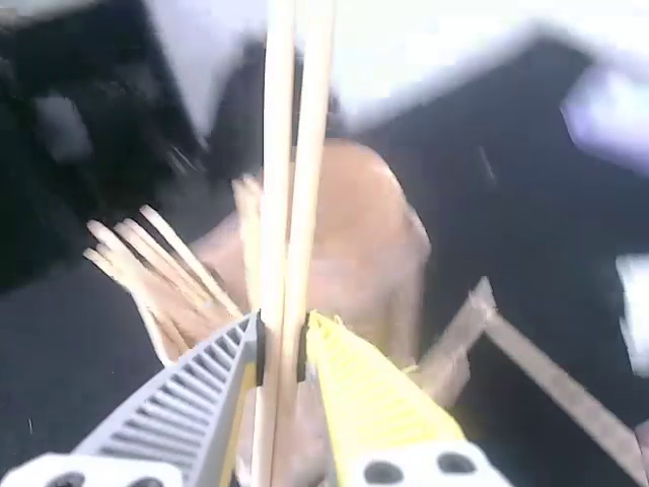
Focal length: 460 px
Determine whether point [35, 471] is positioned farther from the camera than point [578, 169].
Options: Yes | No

No

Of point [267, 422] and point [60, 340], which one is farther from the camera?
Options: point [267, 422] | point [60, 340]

point [60, 340]

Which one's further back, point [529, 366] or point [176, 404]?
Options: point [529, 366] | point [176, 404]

point [529, 366]

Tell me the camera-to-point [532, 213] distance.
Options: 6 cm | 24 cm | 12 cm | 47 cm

47 cm

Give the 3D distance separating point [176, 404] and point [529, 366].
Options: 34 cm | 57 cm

34 cm

